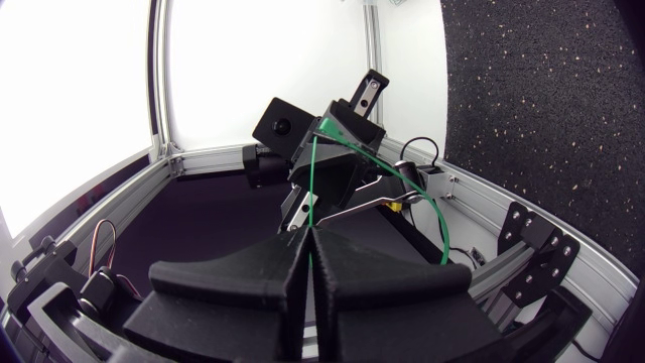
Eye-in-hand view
Depth estimate for the spot at (416, 106), please. I need it in meters.
Answer: 0.577
Depth estimate for the spot at (466, 155), please. I need it in meters.
Answer: 0.404
Depth estimate for the spot at (458, 215), please. I need it in meters.
Answer: 0.448
Depth estimate for the spot at (226, 191), please. I need it in meters.
Answer: 2.956
Depth estimate for the spot at (200, 199), please. I need it in meters.
Answer: 2.914
